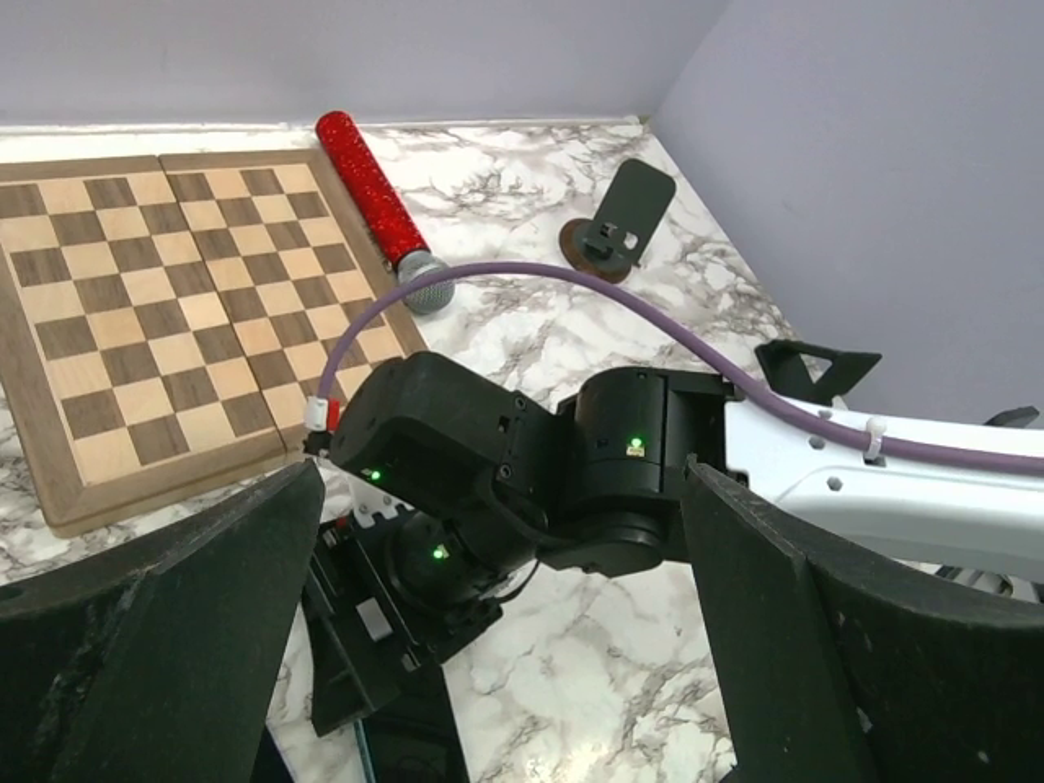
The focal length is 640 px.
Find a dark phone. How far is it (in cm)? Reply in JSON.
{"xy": [408, 741], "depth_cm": 40.7}
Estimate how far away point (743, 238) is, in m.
0.90
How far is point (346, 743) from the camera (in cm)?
40.6
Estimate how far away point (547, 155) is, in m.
0.80
